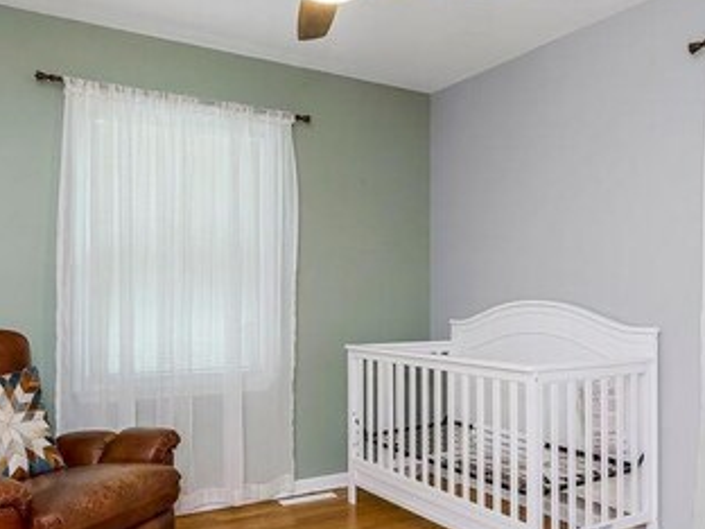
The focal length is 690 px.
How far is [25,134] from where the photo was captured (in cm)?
334

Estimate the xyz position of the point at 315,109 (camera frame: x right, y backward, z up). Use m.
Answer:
(-0.22, -4.15, 0.92)

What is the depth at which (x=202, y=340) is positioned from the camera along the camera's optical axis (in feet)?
12.0

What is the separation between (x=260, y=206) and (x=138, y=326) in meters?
0.92

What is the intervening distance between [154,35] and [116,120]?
21.1 inches

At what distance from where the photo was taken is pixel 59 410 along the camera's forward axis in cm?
331

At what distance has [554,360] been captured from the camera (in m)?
3.45

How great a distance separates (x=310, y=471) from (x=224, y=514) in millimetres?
633

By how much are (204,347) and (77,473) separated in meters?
1.18

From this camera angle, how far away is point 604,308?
330 cm

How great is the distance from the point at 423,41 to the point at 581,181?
1122mm

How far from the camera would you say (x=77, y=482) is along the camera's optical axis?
7.95 ft

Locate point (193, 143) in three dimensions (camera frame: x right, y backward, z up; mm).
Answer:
(-839, -3664, 636)

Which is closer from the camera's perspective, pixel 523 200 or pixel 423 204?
pixel 523 200

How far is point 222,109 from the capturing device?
3771 millimetres

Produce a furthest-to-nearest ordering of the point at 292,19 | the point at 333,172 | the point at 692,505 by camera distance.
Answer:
the point at 333,172
the point at 292,19
the point at 692,505

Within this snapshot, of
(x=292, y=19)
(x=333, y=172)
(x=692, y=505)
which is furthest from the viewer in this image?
(x=333, y=172)

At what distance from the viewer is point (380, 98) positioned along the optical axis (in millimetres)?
4417

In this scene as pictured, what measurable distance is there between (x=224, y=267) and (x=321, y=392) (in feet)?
3.19

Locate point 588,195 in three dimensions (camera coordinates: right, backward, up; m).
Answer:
(1.17, -3.42, 0.34)

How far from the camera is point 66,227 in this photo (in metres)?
3.35

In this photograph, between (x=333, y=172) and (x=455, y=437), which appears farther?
(x=333, y=172)

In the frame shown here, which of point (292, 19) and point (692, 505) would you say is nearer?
point (692, 505)
